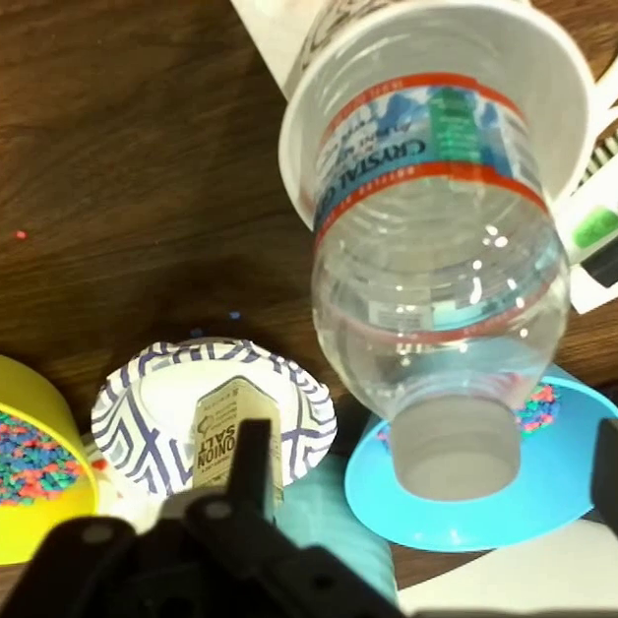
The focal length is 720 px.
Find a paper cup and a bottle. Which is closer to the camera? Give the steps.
Paper cup: pixel (547, 80), depth ≈ 19.2 cm
Bottle: pixel (442, 267), depth ≈ 15.9 cm
Comparison: 15.9 < 19.2
Closer to the camera: bottle
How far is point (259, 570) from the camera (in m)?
0.096
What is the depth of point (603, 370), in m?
0.496
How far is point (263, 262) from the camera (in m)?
0.410
